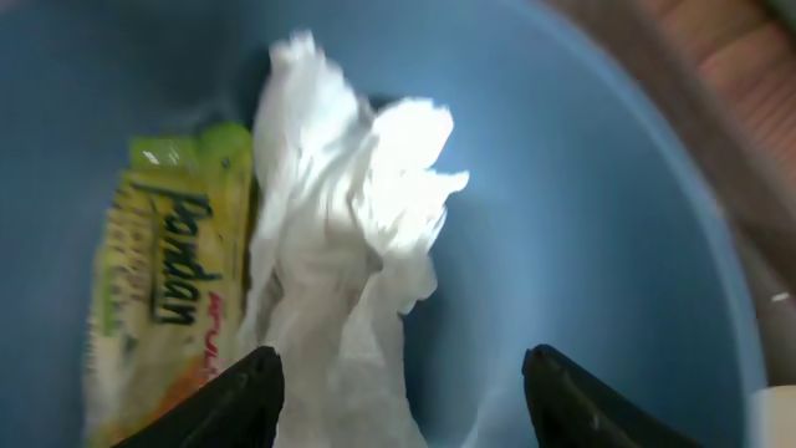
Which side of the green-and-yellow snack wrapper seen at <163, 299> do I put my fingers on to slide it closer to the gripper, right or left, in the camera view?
left

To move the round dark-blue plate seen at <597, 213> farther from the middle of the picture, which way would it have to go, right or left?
right

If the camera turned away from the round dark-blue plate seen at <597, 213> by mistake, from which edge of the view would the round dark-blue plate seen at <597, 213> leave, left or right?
right

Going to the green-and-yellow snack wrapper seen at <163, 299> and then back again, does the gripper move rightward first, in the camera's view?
no

